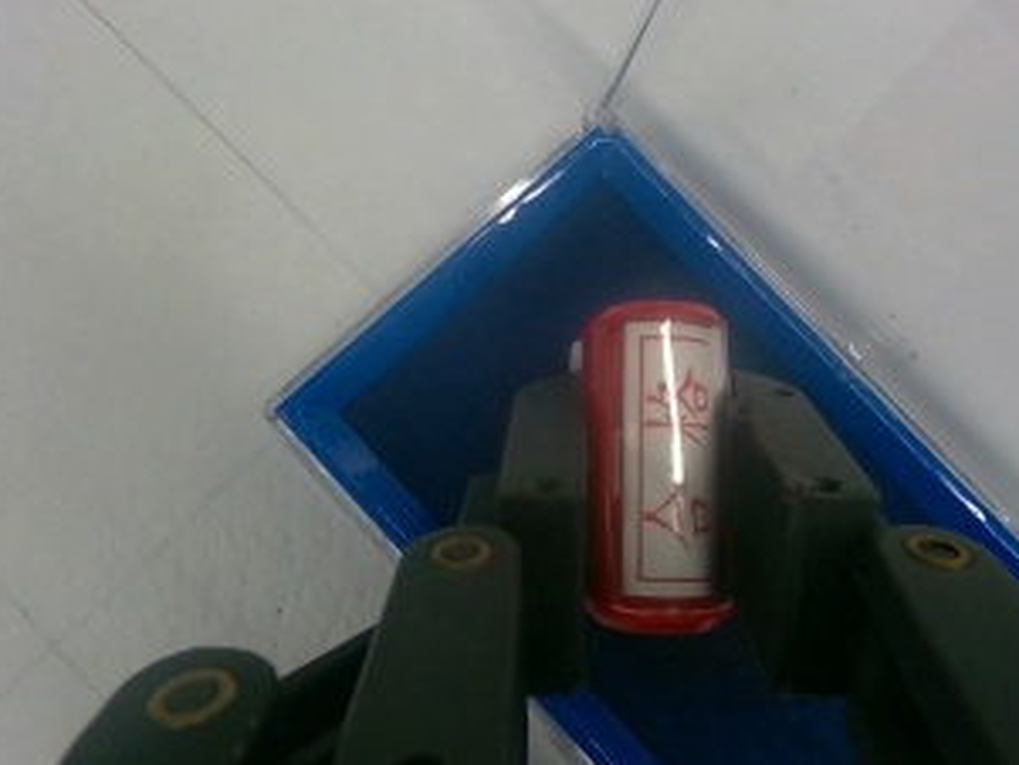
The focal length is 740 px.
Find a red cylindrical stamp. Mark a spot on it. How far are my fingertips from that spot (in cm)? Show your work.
Where the fingertips would meet: at (646, 438), depth ≈ 11.2 cm
Red cylindrical stamp: at (655, 340), depth ≈ 9.7 cm
Forward = object depth − fingertip depth = 9.7 − 11.2 = -1.5 cm
Right of the fingertips ≈ 0.0 cm
Down from the fingertips ≈ -1.4 cm
Straight-line distance = √(forward² + right² + down²) = √((-1.5)² + 0.0² + (-1.4)²) = 2.1 cm
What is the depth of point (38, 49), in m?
0.156
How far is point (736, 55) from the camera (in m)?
0.163
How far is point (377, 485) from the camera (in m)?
0.131
